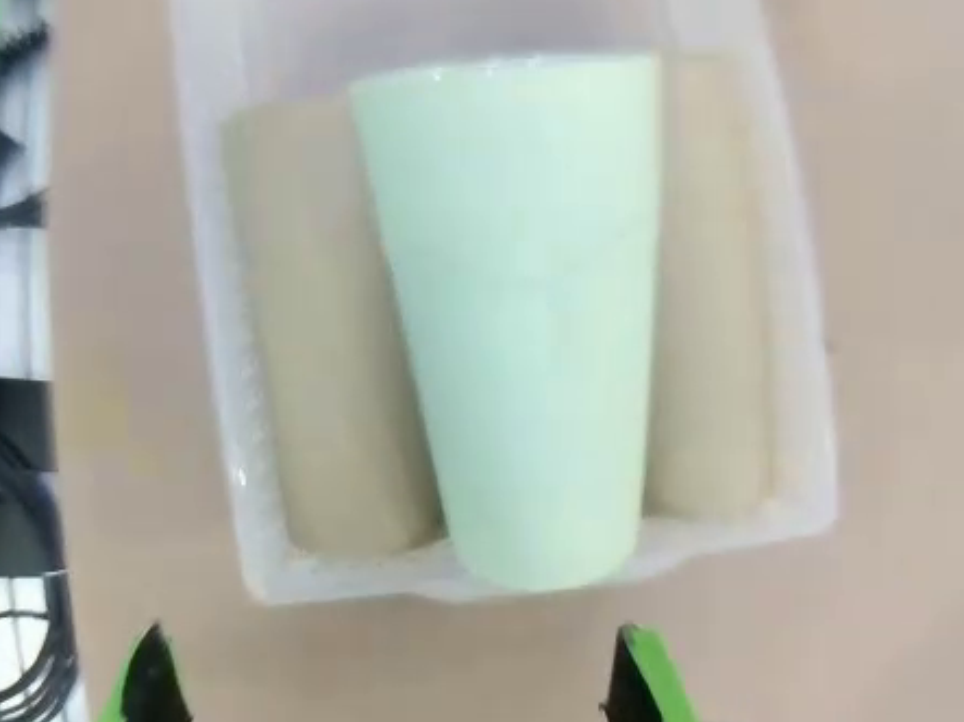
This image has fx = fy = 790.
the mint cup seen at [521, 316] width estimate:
0.068m
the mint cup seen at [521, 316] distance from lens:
0.190m
